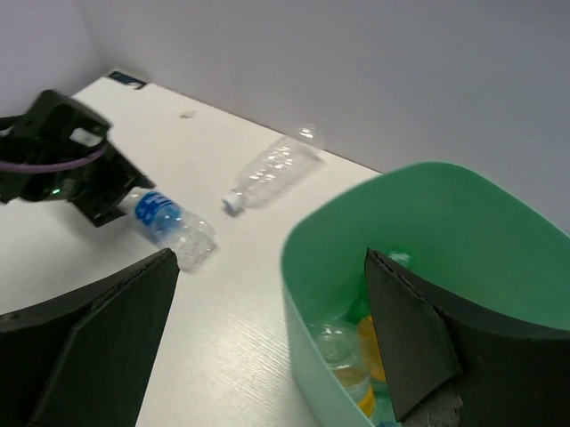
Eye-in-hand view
- For this image, determine the depth of the point at (251,152). A rough figure will do.
- 68cm
- Out of the point at (55,317) and the point at (218,36), which one is the farther away?
- the point at (218,36)
- Out of the point at (423,367) and the point at (260,226), which is closer in?
- the point at (423,367)
- Order the point at (149,72) and the point at (40,281) by distance to the camera: which is closest?
- the point at (40,281)
- Estimate the distance that separates the point at (423,367) and the point at (260,226). A rough figure will do.
- 50cm
- Between the point at (251,152) and the point at (55,317), how far is it? A rough figure will do.
- 62cm
